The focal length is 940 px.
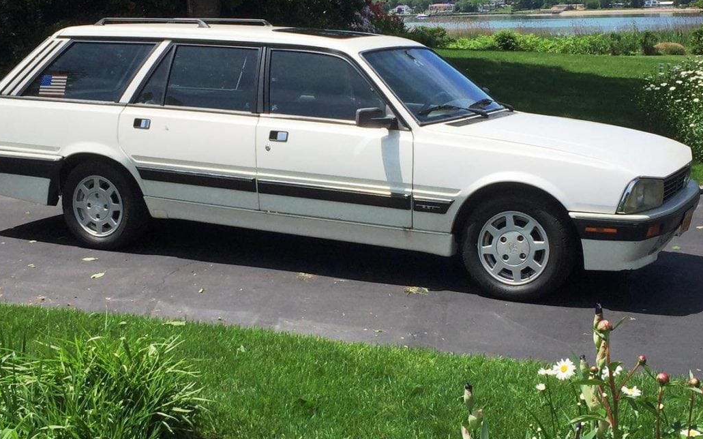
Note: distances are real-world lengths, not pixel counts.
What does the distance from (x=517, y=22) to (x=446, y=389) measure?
34.2 meters

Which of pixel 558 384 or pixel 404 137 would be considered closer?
pixel 558 384

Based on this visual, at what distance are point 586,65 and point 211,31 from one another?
59.0ft

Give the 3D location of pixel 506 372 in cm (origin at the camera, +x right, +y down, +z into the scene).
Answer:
(80, 79, 483)

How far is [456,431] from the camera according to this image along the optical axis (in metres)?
4.03

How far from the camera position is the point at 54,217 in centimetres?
872

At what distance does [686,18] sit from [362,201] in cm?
3080

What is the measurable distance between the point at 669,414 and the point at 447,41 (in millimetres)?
29966

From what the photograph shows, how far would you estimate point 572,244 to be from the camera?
6189 mm

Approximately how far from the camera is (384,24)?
2461cm

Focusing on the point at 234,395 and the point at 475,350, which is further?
the point at 475,350

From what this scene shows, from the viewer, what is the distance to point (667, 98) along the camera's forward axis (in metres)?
13.0

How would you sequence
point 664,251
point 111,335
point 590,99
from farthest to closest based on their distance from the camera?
point 590,99 → point 664,251 → point 111,335

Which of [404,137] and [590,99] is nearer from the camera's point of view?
[404,137]

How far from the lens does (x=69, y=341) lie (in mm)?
3707

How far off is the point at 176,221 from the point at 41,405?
17.4 feet

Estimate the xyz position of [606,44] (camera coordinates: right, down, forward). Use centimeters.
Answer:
(858, -588, 3157)

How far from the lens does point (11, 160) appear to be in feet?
25.0

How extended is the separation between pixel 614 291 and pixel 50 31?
42.8 ft

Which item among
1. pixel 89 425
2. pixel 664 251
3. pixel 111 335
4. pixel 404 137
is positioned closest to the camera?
pixel 89 425

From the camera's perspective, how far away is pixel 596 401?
2761mm

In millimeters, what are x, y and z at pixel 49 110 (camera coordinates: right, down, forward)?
(-2421, -877, 7500)

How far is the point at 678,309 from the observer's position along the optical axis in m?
6.26
